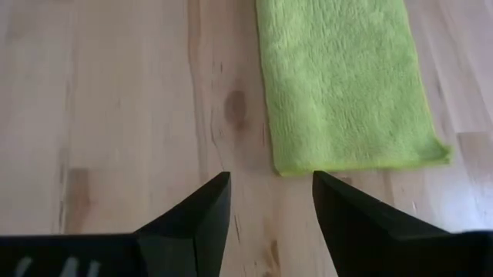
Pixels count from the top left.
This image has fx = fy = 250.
### For alignment with the lime green microfiber towel at (350, 118), would you move the gripper left or right?
right

### How far forward until the jaws are level with the lime green microfiber towel at (350, 118) in millimeters?
104

